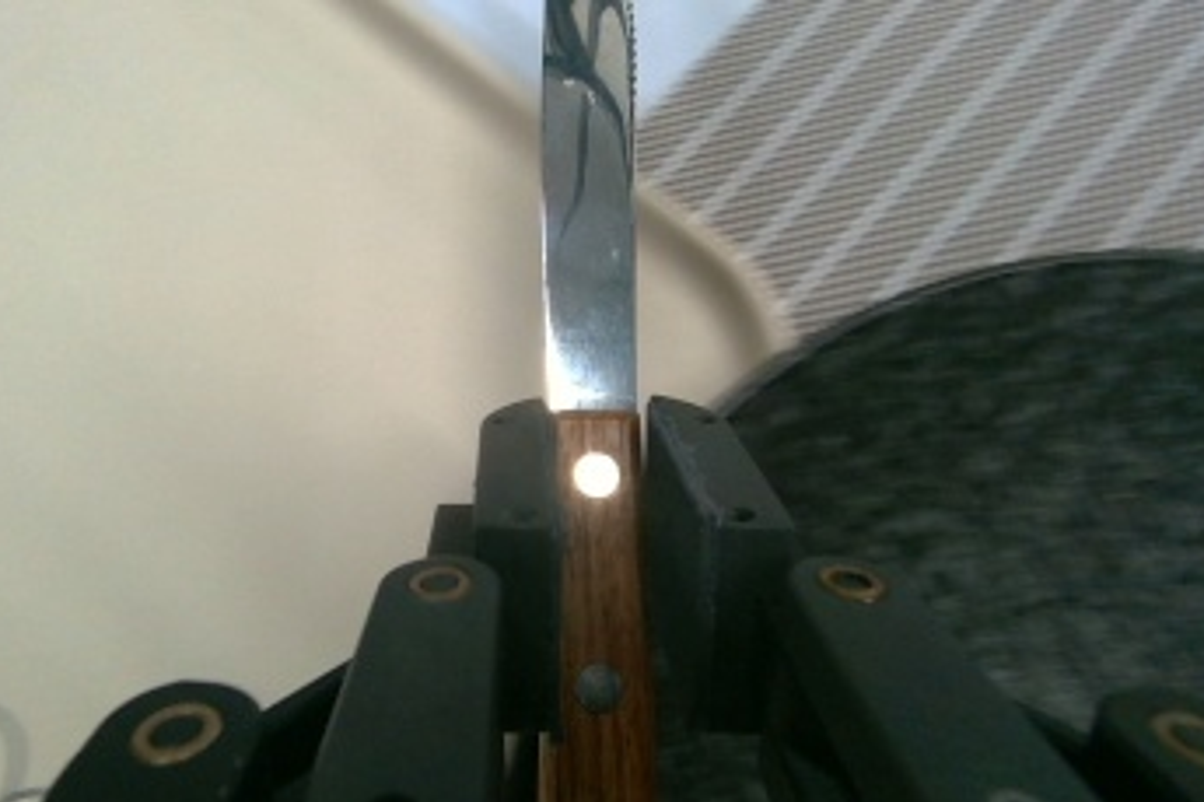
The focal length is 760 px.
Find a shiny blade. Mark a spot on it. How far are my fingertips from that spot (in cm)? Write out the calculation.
Where the fingertips would meet: at (587, 464), depth ≈ 11.2 cm
Shiny blade: at (603, 166), depth ≈ 9.7 cm
Forward = object depth - fingertip depth = 9.7 - 11.2 = -1.5 cm
Right of the fingertips ≈ 0.1 cm
Down from the fingertips ≈ -3.9 cm
Straight-line distance = √(forward² + right² + down²) = √((-1.5)² + 0.1² + (-3.9)²) = 4.2 cm
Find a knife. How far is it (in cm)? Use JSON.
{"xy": [596, 761], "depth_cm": 8.0}
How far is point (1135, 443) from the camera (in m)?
0.12
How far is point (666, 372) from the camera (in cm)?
14.9
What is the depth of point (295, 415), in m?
0.16
